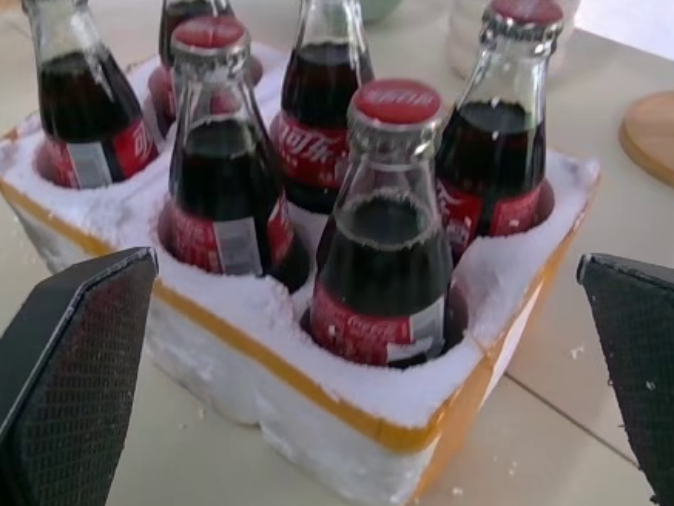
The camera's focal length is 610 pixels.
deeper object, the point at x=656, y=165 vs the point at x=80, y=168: the point at x=656, y=165
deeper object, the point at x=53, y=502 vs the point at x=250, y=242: the point at x=250, y=242
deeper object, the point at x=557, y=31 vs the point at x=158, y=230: the point at x=158, y=230
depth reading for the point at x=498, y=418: 31.1 centimeters
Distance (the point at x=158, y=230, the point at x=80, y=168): 5.5 centimeters
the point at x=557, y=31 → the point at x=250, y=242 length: 13.6 centimeters
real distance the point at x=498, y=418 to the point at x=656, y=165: 25.2 centimeters
